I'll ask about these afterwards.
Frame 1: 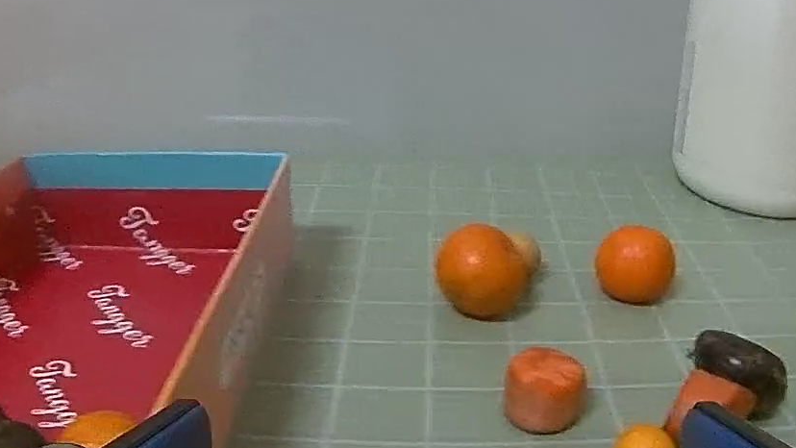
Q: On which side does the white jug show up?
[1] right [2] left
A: [1]
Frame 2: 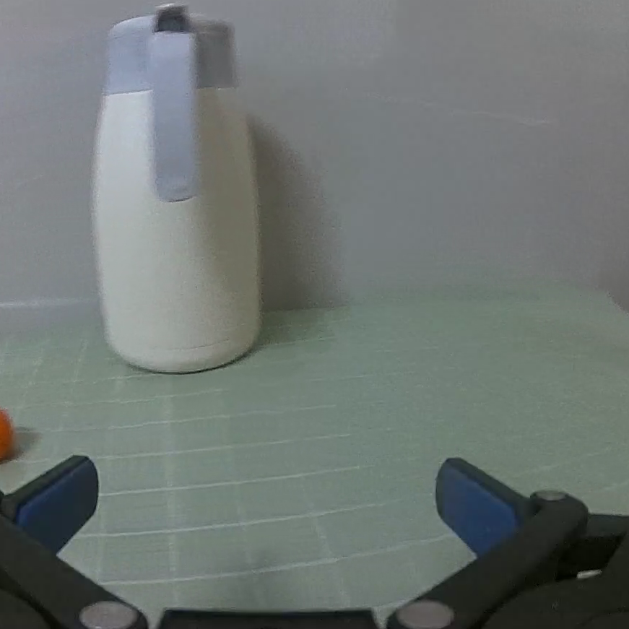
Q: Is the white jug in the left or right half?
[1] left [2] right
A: [1]
